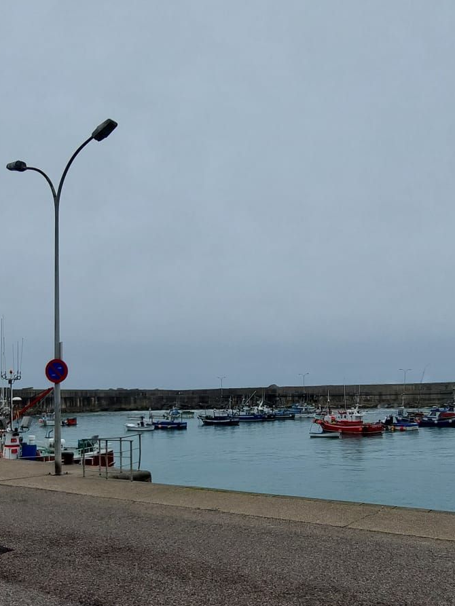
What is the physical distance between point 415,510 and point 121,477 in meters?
7.38

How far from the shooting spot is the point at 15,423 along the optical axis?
39866 millimetres

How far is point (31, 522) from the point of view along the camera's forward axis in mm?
7969

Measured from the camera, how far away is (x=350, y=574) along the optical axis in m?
5.58

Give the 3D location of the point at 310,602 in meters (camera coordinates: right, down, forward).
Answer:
(0.68, 2.56, 4.72)

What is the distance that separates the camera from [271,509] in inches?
358

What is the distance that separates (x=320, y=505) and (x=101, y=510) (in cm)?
359

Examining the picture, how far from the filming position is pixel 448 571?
575cm

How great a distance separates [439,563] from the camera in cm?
602

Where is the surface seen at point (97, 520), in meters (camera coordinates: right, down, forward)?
(-1.95, 3.30, 8.25)

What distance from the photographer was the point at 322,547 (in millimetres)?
6660

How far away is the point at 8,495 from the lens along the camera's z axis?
10.6 metres

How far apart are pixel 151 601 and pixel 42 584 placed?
3.80ft

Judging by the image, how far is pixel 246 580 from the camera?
17.5 feet

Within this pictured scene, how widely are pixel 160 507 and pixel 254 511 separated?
5.43 ft

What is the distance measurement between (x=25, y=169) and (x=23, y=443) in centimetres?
2416

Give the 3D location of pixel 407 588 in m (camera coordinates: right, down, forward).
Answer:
(1.59, 2.62, 5.15)

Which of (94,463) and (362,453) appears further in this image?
(362,453)

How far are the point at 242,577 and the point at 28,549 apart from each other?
2.65 m
